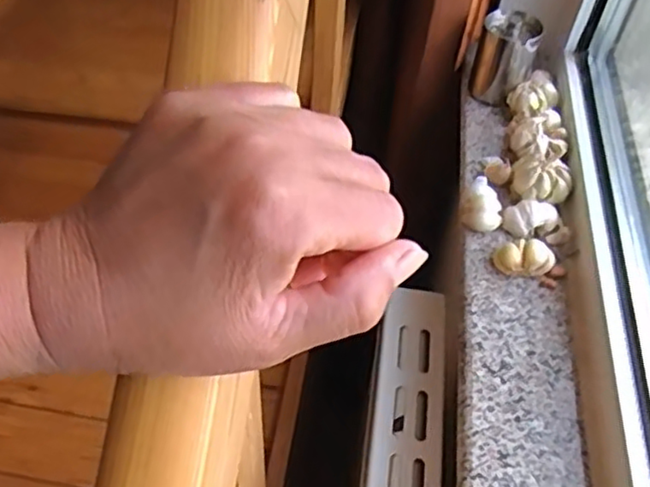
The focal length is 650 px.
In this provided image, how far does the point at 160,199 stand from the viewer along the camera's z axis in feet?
0.628

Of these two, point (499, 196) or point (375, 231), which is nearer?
point (375, 231)

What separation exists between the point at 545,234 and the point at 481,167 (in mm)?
102

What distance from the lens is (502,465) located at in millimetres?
477

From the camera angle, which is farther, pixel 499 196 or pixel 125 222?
pixel 499 196

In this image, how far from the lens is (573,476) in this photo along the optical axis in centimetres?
47.5

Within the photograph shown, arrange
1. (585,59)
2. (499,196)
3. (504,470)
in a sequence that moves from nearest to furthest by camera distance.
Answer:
(504,470) < (499,196) < (585,59)

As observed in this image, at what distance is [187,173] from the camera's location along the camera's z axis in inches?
7.47

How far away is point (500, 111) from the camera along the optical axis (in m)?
0.730

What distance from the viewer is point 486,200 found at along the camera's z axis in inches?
23.88

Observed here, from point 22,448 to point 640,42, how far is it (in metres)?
0.849

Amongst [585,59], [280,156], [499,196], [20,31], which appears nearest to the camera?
[280,156]

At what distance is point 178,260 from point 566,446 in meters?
0.401

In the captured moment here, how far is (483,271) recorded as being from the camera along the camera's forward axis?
1.929ft

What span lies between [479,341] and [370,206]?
1.211 feet

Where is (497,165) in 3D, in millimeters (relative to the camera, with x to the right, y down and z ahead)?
(167, -76, 645)

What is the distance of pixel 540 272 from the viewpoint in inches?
22.84

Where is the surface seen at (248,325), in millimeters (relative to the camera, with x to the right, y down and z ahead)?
(-23, 25, 196)

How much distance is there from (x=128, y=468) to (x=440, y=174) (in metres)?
0.676

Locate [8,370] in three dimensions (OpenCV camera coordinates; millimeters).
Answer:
(-99, 40, 197)

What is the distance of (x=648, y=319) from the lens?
52.1 cm

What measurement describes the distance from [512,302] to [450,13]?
1.092 feet
